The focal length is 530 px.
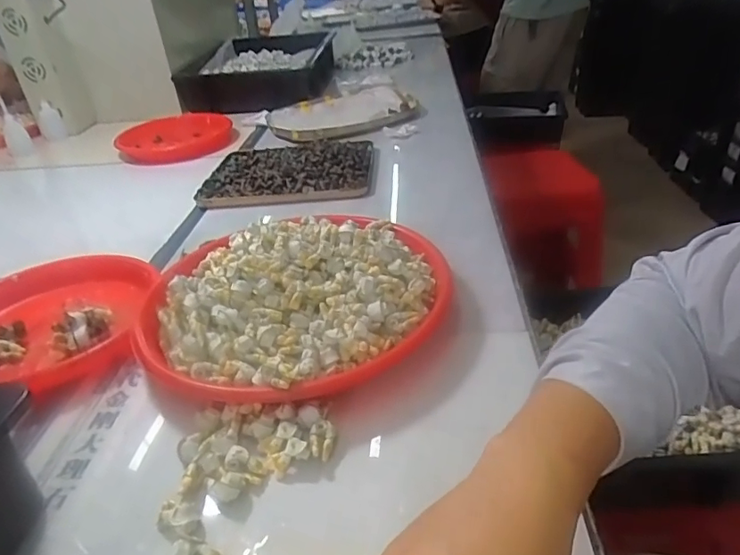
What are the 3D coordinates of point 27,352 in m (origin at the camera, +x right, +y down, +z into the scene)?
(-0.330, 0.072, 0.511)

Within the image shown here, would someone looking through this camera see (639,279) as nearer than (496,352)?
Yes

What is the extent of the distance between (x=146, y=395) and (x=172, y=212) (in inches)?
42.77

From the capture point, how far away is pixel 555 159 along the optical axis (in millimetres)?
1515

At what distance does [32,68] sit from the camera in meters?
1.095

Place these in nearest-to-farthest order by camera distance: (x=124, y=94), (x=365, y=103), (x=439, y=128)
(x=439, y=128)
(x=365, y=103)
(x=124, y=94)

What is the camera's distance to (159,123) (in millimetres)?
1100

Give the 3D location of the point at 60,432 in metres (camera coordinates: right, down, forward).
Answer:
(-0.246, 0.123, 0.421)

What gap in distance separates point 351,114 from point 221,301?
2.589 ft

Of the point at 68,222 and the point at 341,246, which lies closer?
the point at 341,246

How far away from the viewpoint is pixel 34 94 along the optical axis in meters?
1.121

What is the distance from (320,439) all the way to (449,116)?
80.5cm

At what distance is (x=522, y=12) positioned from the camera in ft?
6.461

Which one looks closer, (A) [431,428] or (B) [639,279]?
(B) [639,279]

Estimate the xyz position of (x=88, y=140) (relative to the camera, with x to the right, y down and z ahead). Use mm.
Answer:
(-629, -307, 1188)

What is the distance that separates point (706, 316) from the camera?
11.97 inches

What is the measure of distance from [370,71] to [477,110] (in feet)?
1.990

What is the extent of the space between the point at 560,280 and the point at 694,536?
1011 millimetres

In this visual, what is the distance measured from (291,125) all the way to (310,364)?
848 mm

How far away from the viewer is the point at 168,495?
359mm

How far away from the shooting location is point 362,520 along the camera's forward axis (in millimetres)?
337

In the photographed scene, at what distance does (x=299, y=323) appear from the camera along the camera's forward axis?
479mm

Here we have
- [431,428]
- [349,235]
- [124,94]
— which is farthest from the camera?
[124,94]
